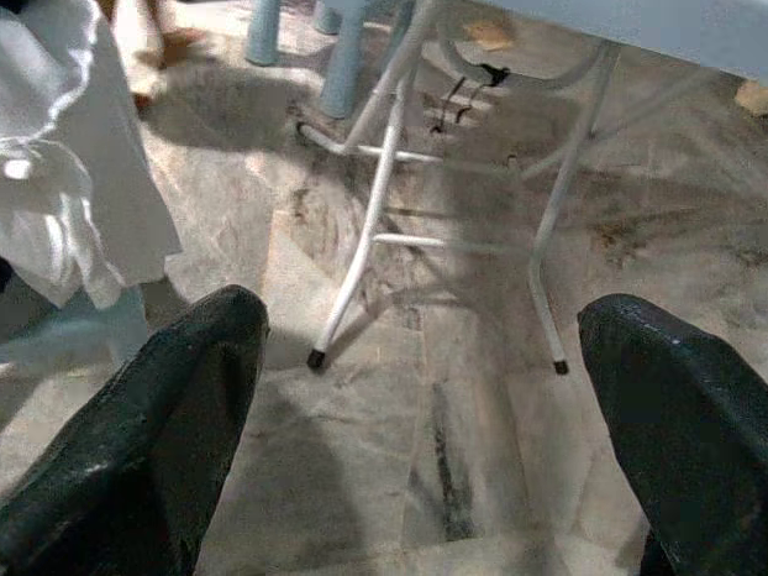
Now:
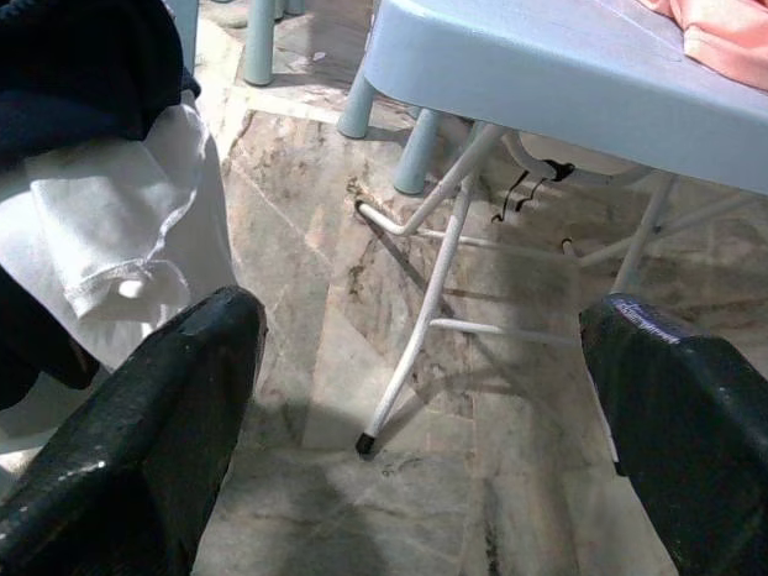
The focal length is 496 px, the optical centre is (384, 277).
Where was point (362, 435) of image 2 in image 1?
[312, 352]
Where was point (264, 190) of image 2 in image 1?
[200, 114]
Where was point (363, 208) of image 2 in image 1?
[304, 129]
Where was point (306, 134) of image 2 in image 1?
[241, 53]
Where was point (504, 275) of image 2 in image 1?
[450, 192]
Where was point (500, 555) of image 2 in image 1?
[448, 451]
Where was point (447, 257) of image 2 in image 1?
[387, 172]
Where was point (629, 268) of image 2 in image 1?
[566, 178]
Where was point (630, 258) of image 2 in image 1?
[566, 167]
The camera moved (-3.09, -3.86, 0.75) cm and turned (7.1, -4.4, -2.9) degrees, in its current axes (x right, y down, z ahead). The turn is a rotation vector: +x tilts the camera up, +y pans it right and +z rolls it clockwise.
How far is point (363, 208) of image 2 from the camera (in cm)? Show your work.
Same point in image 1: (304, 129)
Lens distortion: small
With the camera's turn undone = (304, 129) rotated by (-7.1, 4.4, 2.9) degrees = (350, 192)
Parallax in y = 192 - 208 = -16 px
Pixels from centre = 192 - 277 = -85 px
Depth = (focal length * move down - pixels from centre * move ahead) / parallax = (496 * (-3.86) - (-85) * 0.75) / (-16) = (-1914.56 - (-63.75)) / (-16) = -1850.81 / (-16) = 115.7 cm
